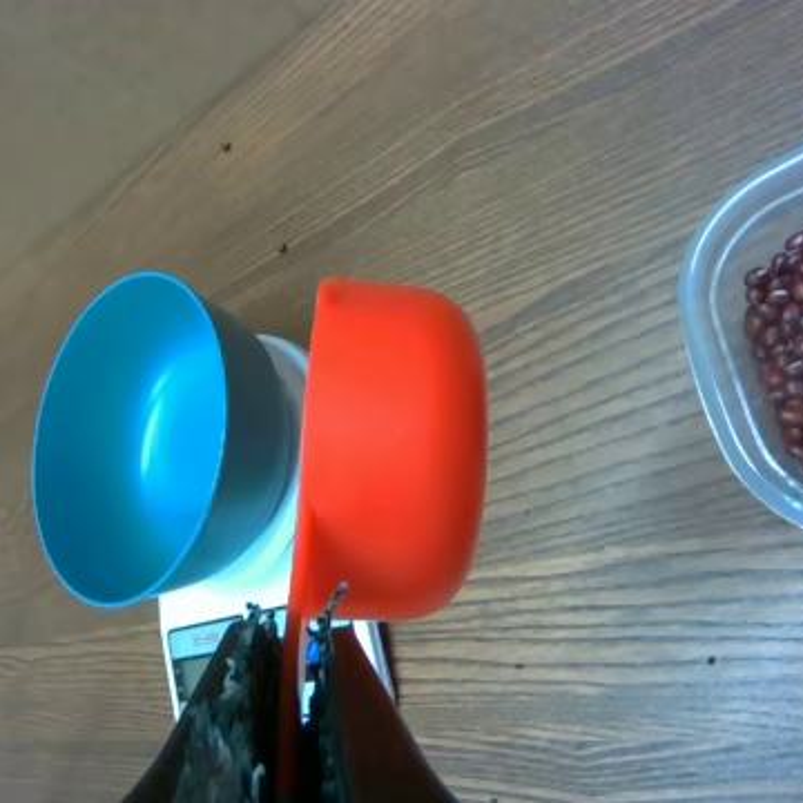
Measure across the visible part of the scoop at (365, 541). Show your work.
Real span: about 2.7 cm
Endpoints: (298, 536), (473, 550)
Apparent span = sqrt((473 - 298)^2 + (550 - 536)^2) = 176 px
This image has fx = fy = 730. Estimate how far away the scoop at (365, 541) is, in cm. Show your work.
Depth = focal length * real span / apparent span = 730 * 2.7 / 176 = 11.2 cm
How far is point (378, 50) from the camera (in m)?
0.43
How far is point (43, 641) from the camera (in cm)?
55.9
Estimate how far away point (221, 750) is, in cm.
6.2
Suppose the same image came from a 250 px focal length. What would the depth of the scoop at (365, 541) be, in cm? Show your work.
Depth = focal length * real span / apparent span = 250 * 2.7 / 176 = 3.8 cm
